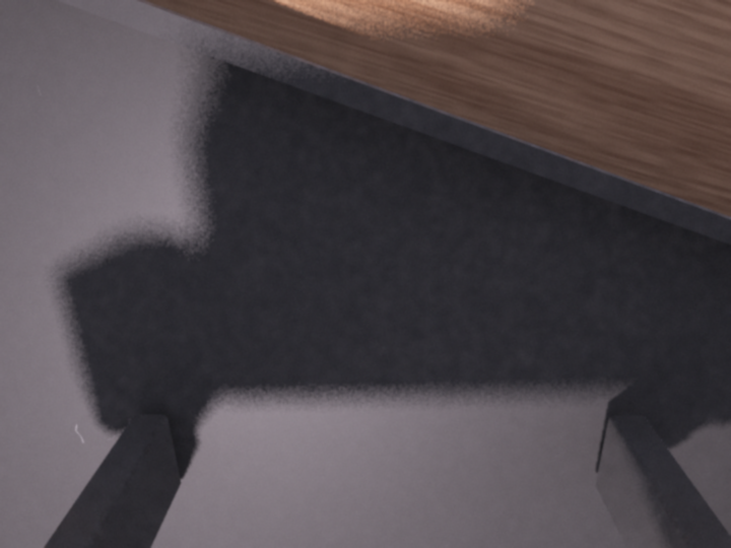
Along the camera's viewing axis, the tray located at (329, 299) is 12.1 centimetres out.
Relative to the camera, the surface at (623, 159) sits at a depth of 11.1 centimetres.
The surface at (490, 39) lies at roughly 10.3 centimetres from the camera.
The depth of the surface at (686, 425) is 13.3 centimetres.
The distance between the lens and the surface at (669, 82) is 10.5 centimetres.
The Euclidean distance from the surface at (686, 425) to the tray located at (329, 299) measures 9.7 centimetres.
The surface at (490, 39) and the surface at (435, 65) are 1.2 centimetres apart.
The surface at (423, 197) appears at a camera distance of 11.1 centimetres.
